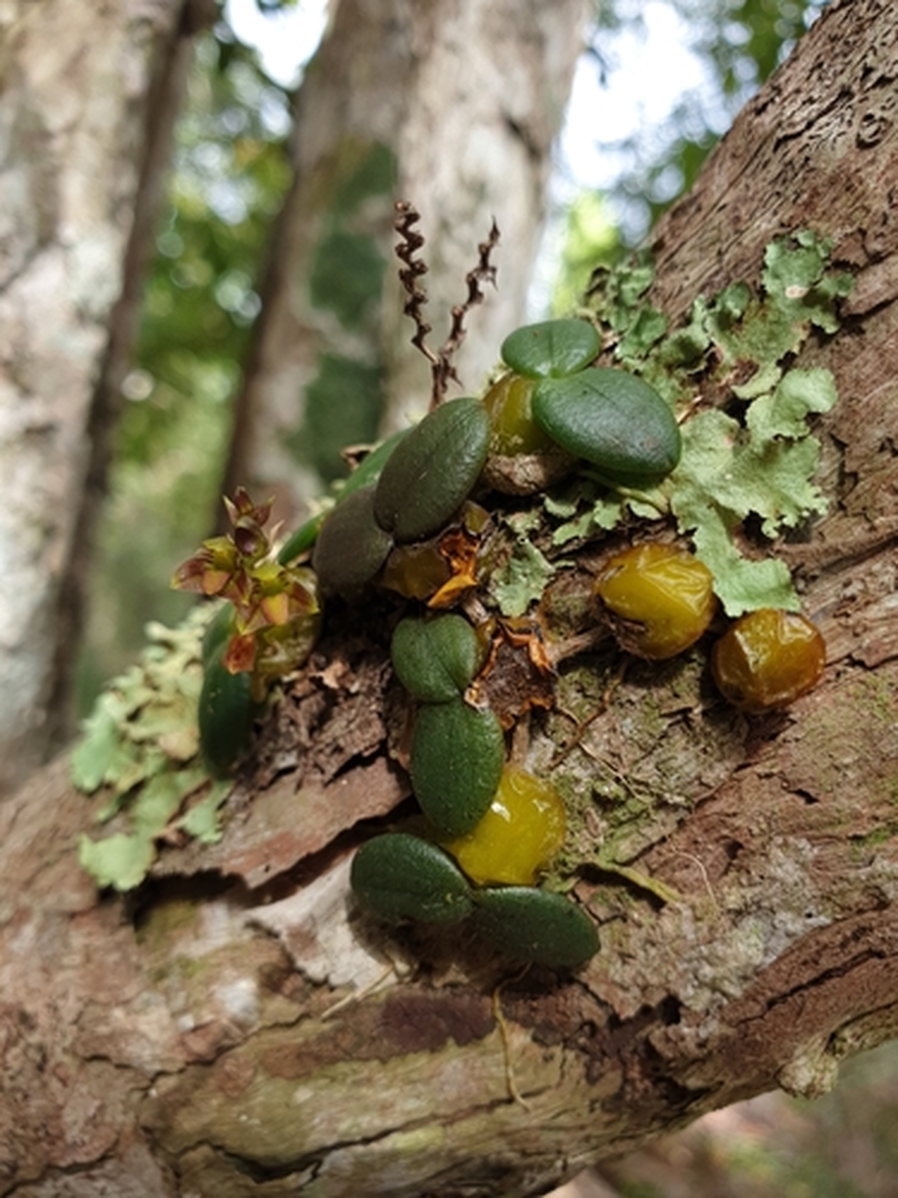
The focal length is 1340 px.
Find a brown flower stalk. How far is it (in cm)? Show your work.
Position in the image: (420, 295)
Edges: (405, 200), (444, 398)
Size in pixels = √((444 - 405)² + (398 - 200)²) = 202 px
Real size ≈ 2.6 cm
Depth = focal length × real size / size in pixels = 1340 × 2.6 / 202 = 17.2 cm
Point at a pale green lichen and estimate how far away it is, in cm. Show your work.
Position in the image: (733, 437)
Edges: (729, 614), (777, 240)
Size in pixels = √((777 - 729)² + (614 - 240)²) = 377 px
Real size ≈ 4.7 cm
Depth = focal length × real size / size in pixels = 1340 × 4.7 / 377 = 16.7 cm
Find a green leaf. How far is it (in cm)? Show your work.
Position in the image: (410, 880)
Edges: (353, 858), (470, 904)
Size in pixels = √((470 - 353)² + (904 - 858)²) = 126 px
Real size ≈ 1.6 cm
Depth = focal length × real size / size in pixels = 1340 × 1.6 / 126 = 17.0 cm
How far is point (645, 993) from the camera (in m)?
0.17
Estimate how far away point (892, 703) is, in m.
0.16
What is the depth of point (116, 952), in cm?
19.7
